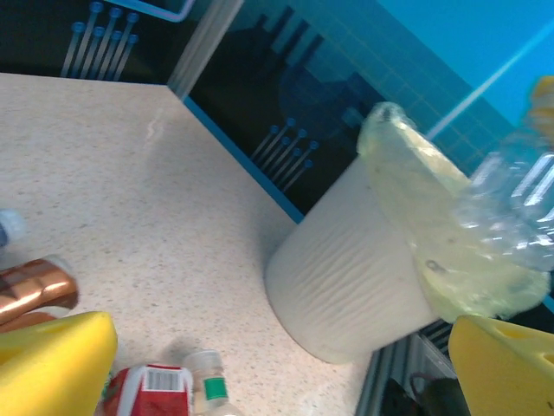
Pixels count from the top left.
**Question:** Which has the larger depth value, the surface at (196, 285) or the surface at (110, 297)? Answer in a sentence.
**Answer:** The surface at (196, 285) sits farther back.

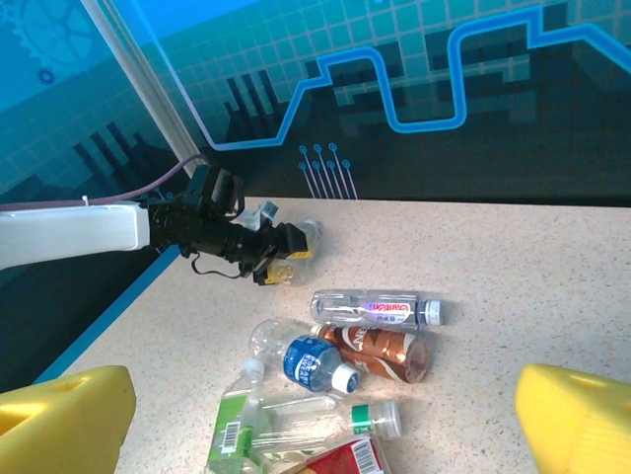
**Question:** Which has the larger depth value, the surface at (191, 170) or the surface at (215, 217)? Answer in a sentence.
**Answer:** The surface at (191, 170) sits farther back.

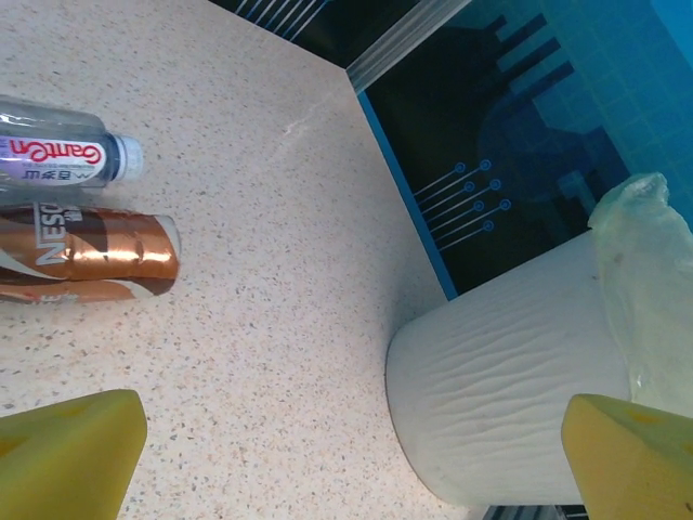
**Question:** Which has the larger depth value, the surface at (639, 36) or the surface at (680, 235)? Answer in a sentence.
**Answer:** The surface at (639, 36) sits farther back.

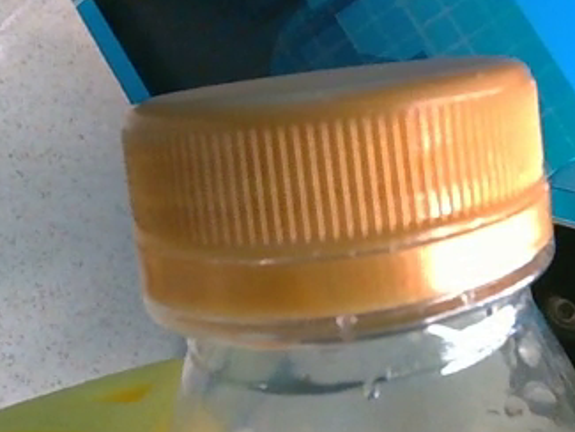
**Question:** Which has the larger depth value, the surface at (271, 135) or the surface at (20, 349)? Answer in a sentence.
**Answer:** The surface at (20, 349) sits farther back.

